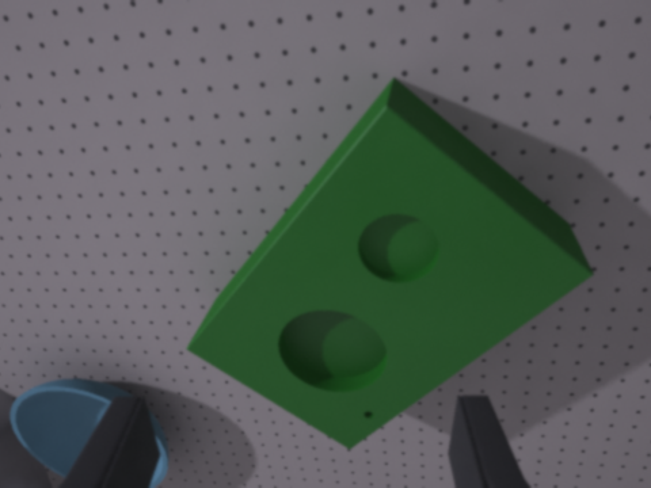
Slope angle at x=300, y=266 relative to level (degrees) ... 0°
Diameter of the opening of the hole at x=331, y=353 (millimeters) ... 43 millimeters
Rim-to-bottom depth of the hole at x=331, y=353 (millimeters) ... 8 millimeters
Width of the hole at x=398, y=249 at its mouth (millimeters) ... 27 millimeters
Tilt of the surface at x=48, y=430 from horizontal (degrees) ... 49°
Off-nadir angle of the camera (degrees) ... 33°
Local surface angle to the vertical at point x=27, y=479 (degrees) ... 0°
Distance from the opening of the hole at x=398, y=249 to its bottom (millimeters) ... 5 millimeters
